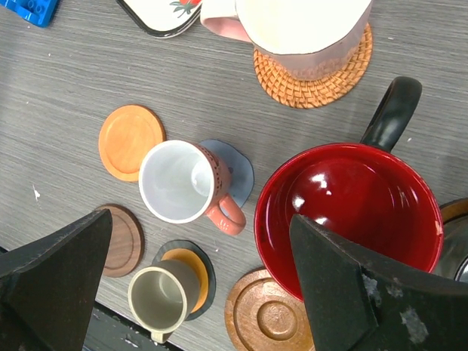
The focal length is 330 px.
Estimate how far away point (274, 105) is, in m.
0.33
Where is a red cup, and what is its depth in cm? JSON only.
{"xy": [345, 184], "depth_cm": 28.0}
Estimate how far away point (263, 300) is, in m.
0.33
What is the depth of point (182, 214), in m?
0.28
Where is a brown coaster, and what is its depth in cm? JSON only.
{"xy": [297, 93], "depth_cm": 31.2}
